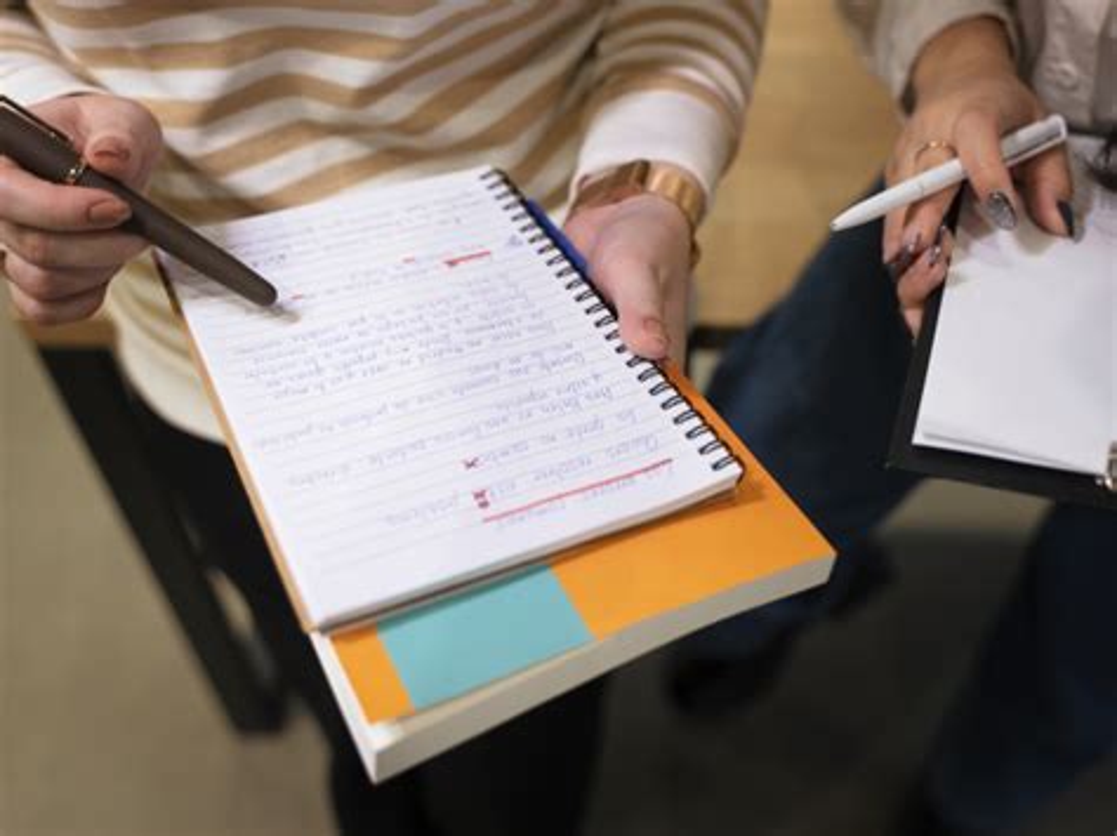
[INFO] the spot at pixel (946, 403) depth (from camera): 55 cm
[INFO] the spot at pixel (816, 74) minus the white pen located at (953, 173) depth: 27 cm
[INFO] the wristwatch located at (644, 184) camera range: 61 cm
[INFO] the white notebook located at (432, 396) range from camera: 54 cm
[INFO] the spot at pixel (807, 140) vs the spot at pixel (661, 10) farther: The spot at pixel (807, 140)
[INFO] depth reading for the spiral binding located at (609, 323): 57 cm
[INFO] range the spot at pixel (816, 74) to the white notebook located at (432, 396): 42 cm
[INFO] true distance the white pen located at (953, 173) to the spiral binding located at (609, 323): 15 cm
